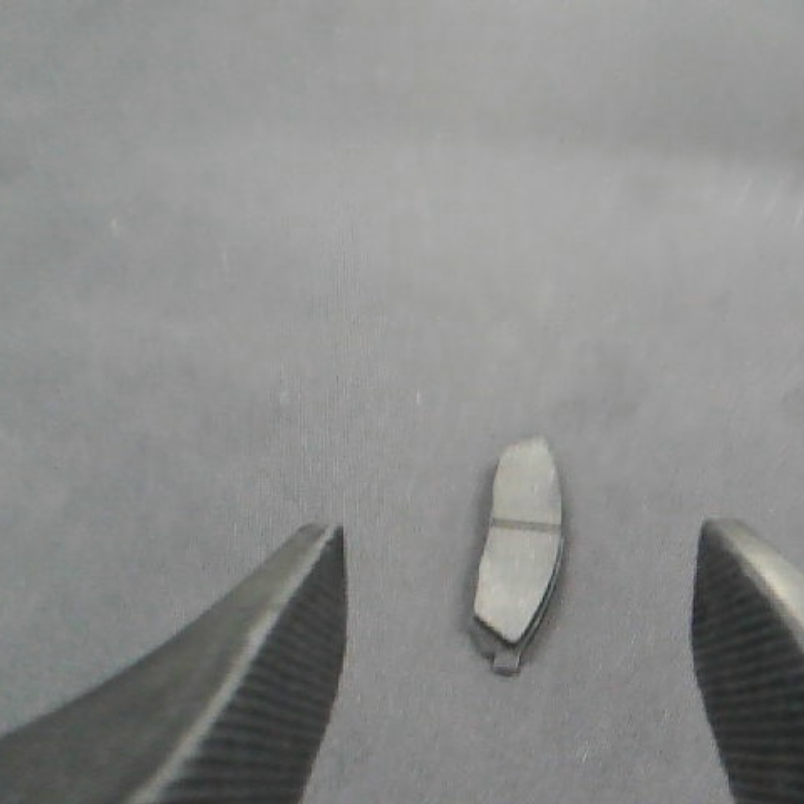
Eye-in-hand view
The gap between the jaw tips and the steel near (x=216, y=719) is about 5.7 cm.
